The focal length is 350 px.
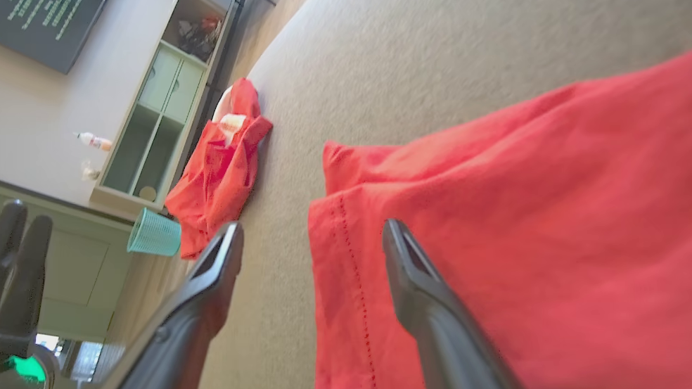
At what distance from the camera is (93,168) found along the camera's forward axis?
1897 millimetres

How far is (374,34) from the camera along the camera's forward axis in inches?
9.08

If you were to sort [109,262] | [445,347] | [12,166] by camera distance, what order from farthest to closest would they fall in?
[109,262] → [12,166] → [445,347]

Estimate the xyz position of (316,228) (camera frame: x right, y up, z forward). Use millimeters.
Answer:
(-13, -16, 155)

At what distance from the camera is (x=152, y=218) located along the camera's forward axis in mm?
1803

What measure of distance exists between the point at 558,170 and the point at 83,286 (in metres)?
3.12

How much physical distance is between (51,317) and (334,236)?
305.5 cm

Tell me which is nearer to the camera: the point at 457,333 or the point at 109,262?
the point at 457,333

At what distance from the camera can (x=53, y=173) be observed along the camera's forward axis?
1.88m

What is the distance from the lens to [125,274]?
8.456 feet

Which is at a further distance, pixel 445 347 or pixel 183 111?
pixel 183 111

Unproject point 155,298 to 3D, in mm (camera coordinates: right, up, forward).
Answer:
(-1073, -588, 1832)

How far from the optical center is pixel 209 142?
0.34m

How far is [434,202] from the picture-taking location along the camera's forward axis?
0.397 ft

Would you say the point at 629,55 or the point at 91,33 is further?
the point at 91,33

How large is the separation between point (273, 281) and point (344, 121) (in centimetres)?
12.2

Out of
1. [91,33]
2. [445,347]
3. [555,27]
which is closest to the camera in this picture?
[445,347]

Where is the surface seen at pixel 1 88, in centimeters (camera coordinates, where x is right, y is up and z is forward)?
(-201.3, 62.4, 177.7)

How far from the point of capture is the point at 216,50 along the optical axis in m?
2.34

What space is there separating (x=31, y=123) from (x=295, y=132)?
244.5cm

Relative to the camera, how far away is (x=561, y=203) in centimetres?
10.1

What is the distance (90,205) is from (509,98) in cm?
233.4

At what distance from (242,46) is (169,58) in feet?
1.72
